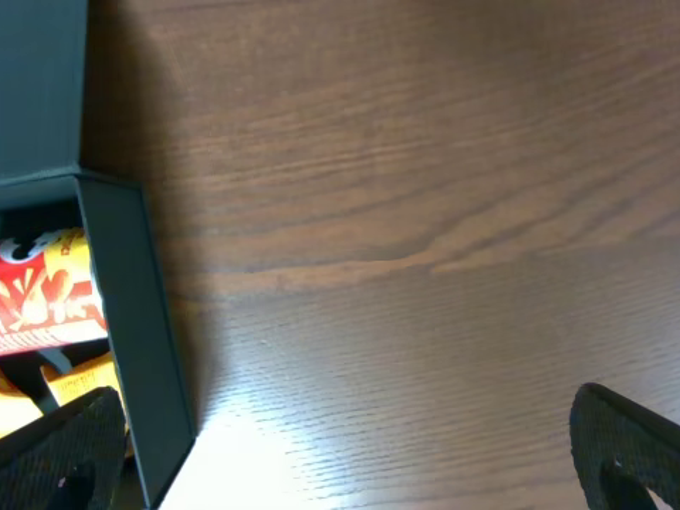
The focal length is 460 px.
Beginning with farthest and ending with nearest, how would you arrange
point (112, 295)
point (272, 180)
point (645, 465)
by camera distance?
1. point (272, 180)
2. point (112, 295)
3. point (645, 465)

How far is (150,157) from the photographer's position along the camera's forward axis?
0.984ft

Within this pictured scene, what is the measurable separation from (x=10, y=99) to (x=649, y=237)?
403 millimetres

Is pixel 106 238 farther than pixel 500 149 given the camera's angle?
No

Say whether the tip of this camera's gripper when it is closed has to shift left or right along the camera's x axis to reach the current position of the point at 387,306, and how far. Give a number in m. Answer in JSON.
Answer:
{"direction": "right", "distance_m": 0.033}

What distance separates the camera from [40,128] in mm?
221

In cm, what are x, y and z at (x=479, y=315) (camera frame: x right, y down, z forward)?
(9.8, 4.2, 32.1)

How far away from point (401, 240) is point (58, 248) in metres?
0.201

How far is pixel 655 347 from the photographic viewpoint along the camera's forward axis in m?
0.331

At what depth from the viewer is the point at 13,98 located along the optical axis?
0.751 ft

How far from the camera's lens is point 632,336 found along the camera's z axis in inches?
12.95

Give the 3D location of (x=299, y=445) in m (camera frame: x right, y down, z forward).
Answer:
(-0.028, 0.132, 0.320)

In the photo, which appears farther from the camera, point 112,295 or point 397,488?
point 397,488

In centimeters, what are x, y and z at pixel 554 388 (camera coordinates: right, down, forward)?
(15.4, 9.6, 32.8)

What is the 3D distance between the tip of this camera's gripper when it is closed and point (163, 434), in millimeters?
178

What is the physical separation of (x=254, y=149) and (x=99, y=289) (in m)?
0.138

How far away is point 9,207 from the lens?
26.8 cm

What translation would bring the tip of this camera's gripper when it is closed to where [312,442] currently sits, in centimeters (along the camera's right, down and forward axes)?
(-1.9, 9.6, 22.5)

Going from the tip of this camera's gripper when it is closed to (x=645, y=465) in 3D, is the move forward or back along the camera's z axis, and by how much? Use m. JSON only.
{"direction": "back", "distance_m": 0.025}

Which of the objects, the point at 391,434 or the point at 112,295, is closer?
the point at 112,295

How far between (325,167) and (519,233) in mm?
141

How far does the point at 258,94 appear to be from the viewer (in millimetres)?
301

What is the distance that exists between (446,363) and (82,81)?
27.8 cm

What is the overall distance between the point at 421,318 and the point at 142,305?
0.178 m

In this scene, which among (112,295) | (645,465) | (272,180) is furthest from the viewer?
(272,180)

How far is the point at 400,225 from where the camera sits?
31.3 cm

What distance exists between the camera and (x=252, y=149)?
0.304 m
